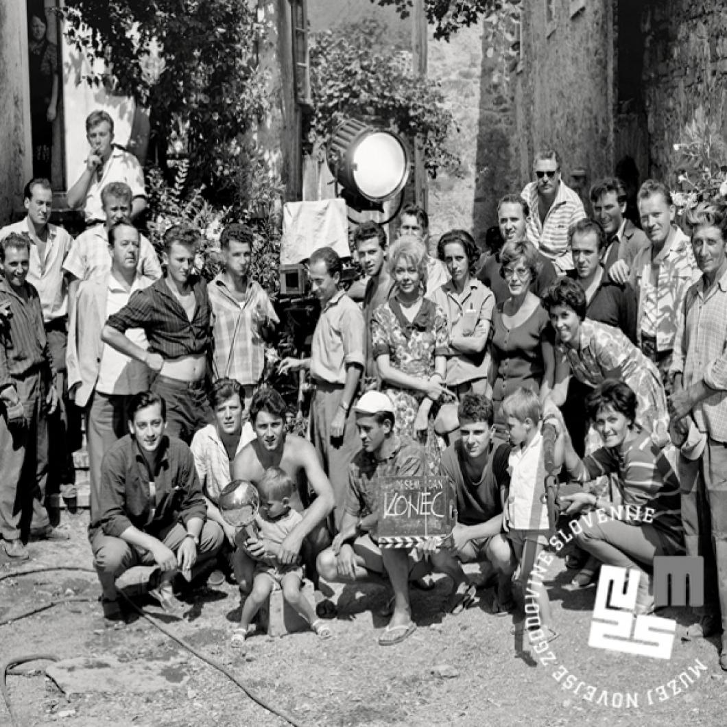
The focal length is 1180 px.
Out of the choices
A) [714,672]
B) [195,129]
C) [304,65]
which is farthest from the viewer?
[304,65]

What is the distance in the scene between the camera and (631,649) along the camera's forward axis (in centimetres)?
518

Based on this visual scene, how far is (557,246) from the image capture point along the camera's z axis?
7.73 metres

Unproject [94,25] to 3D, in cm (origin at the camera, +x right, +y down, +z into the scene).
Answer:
(-229, -288, 1010)

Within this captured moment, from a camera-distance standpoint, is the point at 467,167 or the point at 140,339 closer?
the point at 140,339

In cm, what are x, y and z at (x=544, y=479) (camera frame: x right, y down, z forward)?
(85, 54, 553)

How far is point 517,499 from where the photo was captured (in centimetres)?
554

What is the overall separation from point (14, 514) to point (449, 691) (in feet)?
10.7

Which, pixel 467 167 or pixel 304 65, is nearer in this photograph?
pixel 304 65

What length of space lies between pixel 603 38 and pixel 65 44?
16.7 ft

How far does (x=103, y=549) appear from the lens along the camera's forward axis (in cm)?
594

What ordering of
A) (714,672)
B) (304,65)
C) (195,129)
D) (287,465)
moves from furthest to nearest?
(304,65)
(195,129)
(287,465)
(714,672)

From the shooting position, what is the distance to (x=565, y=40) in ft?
43.5

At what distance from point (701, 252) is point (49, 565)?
409 cm

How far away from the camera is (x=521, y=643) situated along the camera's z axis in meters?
5.41

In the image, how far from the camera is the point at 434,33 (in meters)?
16.0

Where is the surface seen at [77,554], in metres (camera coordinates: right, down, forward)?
(-1.71, 1.14, 7.09)

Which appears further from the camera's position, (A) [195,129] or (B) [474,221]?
(B) [474,221]

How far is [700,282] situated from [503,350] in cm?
137

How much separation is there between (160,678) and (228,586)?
4.05ft

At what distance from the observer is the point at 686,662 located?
16.4 feet

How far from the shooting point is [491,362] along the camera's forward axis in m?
6.54

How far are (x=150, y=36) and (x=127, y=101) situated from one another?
0.69 meters
